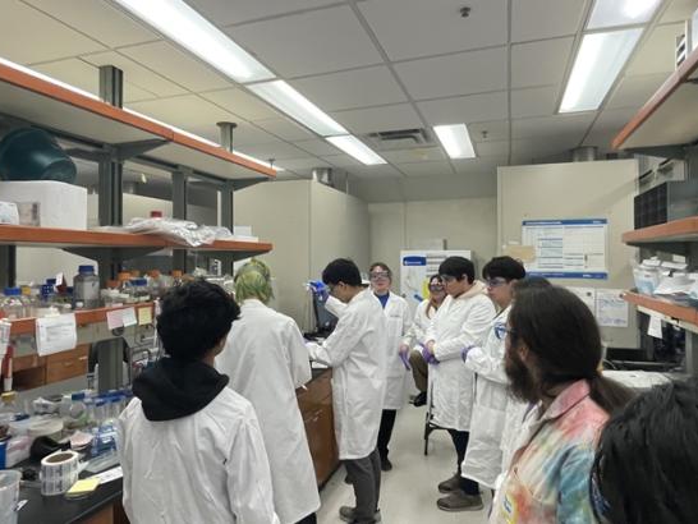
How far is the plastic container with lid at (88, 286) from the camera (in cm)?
192.3
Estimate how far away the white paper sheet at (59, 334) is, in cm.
155.5
